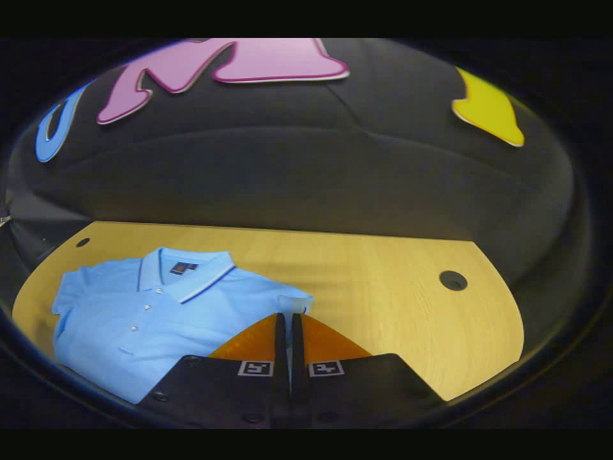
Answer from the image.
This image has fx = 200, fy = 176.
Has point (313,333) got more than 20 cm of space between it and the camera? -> Nope.
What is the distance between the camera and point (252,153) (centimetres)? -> About 26 cm.
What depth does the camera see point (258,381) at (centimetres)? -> About 5 cm.
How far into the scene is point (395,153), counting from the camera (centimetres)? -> About 24 cm.
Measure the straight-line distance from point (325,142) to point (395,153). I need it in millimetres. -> About 106 mm.
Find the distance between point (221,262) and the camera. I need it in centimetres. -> About 27 cm.
